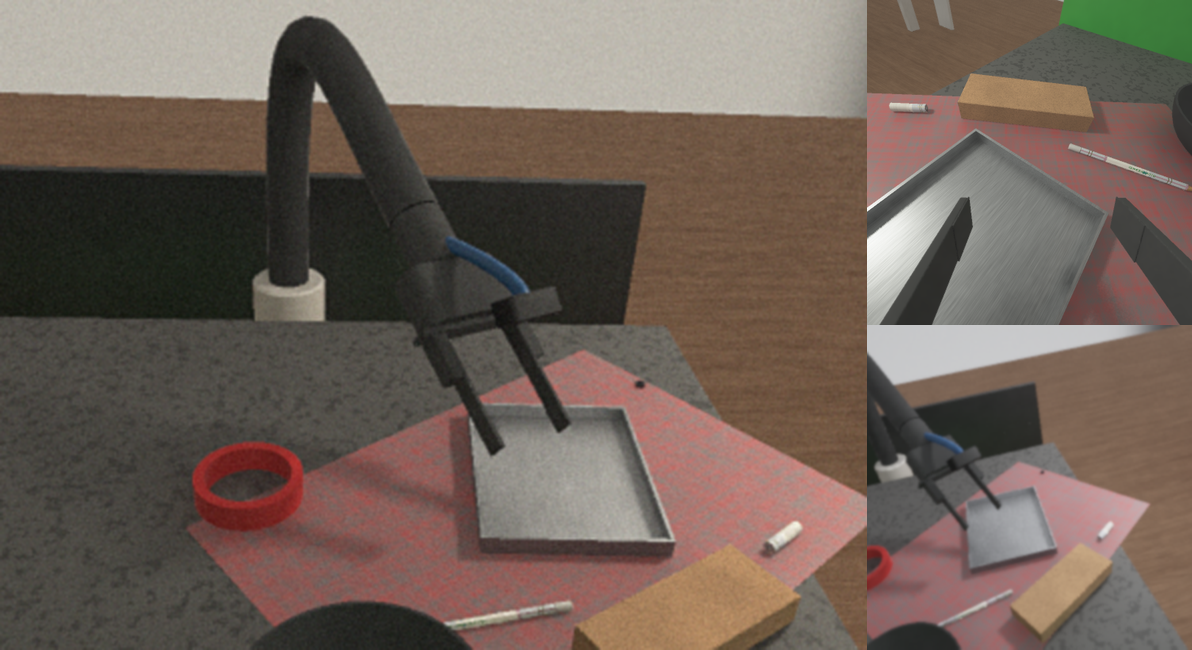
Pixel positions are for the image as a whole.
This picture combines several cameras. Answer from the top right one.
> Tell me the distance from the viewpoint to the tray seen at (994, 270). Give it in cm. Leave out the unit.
13.7
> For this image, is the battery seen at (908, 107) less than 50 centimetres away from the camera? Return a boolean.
True
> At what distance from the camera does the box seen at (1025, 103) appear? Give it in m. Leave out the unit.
0.226
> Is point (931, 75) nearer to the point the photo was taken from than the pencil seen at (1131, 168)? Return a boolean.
False
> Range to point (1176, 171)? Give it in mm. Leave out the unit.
224
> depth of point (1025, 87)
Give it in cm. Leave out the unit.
24.6
